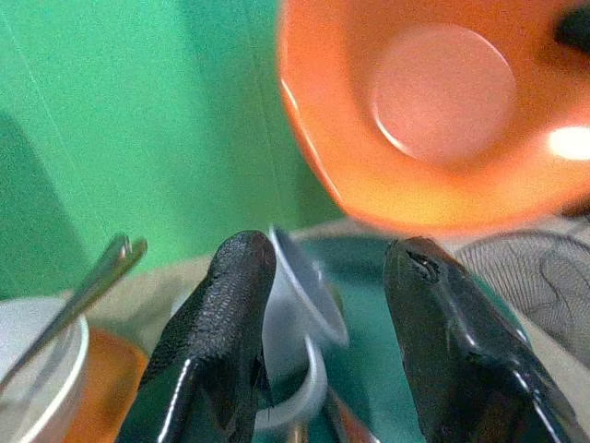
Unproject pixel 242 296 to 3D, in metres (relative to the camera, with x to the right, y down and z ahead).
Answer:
(-0.010, 0.014, 0.068)

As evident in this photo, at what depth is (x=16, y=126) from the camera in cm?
30.9

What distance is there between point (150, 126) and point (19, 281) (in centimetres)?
20.5

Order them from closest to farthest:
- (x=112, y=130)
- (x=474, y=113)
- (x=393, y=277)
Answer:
(x=393, y=277)
(x=474, y=113)
(x=112, y=130)

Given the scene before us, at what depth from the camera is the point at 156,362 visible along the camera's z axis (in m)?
0.060

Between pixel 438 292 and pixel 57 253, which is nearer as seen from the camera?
pixel 438 292

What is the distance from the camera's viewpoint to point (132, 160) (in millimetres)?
343

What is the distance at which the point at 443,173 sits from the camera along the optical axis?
23.7 cm

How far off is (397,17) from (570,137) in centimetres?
13.0

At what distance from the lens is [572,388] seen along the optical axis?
0.229 m

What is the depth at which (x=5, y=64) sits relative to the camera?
0.289m

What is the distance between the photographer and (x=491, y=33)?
9.57 inches

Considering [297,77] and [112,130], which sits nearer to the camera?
[297,77]

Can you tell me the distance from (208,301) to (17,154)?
13.58 inches

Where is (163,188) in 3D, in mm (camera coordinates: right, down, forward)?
(-130, -33, 362)

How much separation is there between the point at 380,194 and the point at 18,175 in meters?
0.314

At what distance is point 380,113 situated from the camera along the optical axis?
0.249 meters

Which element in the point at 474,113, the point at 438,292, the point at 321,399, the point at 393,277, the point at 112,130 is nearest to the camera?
the point at 438,292

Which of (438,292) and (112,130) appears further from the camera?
(112,130)

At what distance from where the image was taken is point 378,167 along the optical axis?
0.230m

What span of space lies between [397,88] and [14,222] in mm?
353

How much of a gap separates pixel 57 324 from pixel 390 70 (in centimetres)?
26.8

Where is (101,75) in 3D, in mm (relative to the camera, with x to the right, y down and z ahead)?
(-163, -123, 308)
